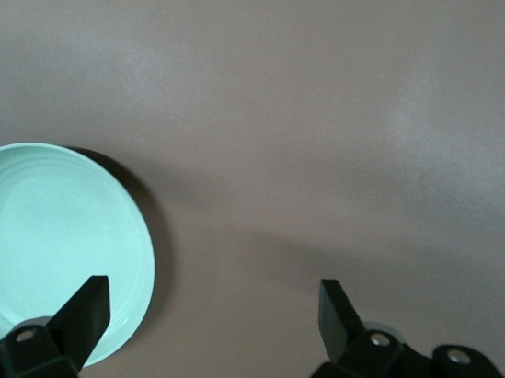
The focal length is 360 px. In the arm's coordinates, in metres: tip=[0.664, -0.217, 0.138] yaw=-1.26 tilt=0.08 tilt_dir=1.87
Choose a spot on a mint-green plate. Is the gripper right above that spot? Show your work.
Mint-green plate: at (37, 219)
Where the gripper would land: (238, 219)
Error right in the image ≈ -0.181 m
Error up in the image ≈ -0.001 m
Image right, in the arm's axes = (cos(yaw), sin(yaw)) = (cos(-1.26), sin(-1.26)) = (0.306, -0.952)
Image up, in the arm's axes = (-sin(yaw), cos(yaw)) = (0.952, 0.306)
Move = error right × image right + error up × image up = -0.181 × (0.306, -0.952) + (-0.001) × (0.952, 0.306) = (-0.056, 0.172) m
Goal = tip + move = (0.664, -0.217) + (-0.056, 0.172) = (0.608, -0.045) m
Length of the move = √((-0.056)² + 0.172²) = 0.181 m
Lined up (within 0.02 m)? 0.181 ≥ 0.02, so no
